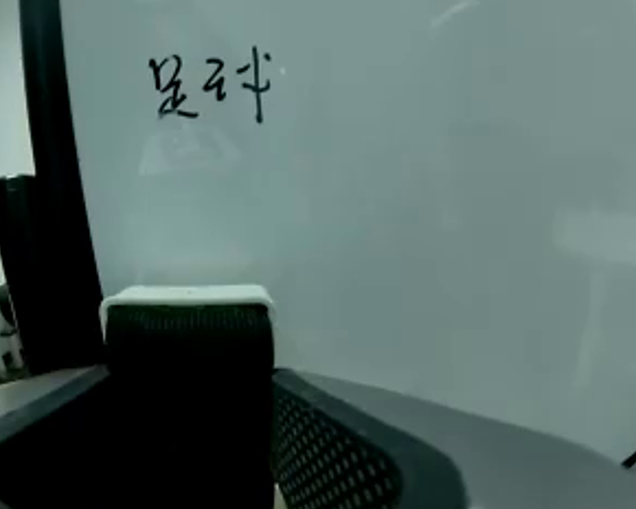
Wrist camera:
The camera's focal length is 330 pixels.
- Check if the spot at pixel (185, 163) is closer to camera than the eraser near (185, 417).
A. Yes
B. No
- B.
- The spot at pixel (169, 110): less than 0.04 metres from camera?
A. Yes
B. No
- B.
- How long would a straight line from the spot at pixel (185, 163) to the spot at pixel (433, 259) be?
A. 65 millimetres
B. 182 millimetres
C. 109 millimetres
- C.
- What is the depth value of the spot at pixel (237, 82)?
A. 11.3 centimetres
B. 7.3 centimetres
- A.
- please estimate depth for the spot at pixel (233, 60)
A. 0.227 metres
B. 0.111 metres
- B.
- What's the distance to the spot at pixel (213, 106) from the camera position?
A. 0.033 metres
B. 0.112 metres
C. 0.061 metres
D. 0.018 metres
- B.
